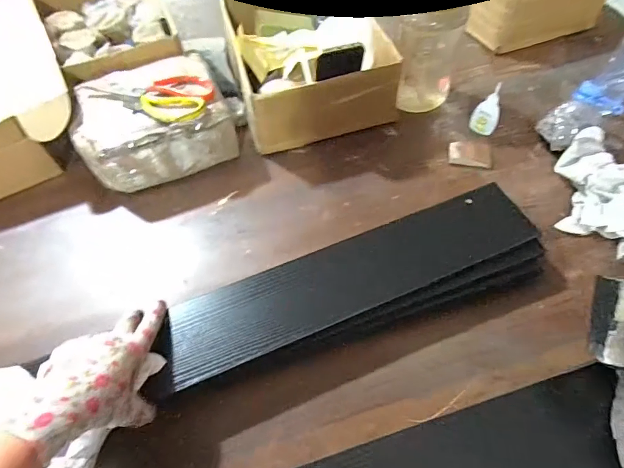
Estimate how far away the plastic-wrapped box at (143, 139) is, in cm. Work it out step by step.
Endpoints: (74, 148), (228, 103)
Actual size ≈ 26.5 cm
Apparent size = √((228 − 74)² + (148 − 103)²) = 160 px
Focal length ≈ 390 px
Distance from the camera = focal length × actual size ÷ apparent size = 390 × 26.5 ÷ 160 = 64.6 cm
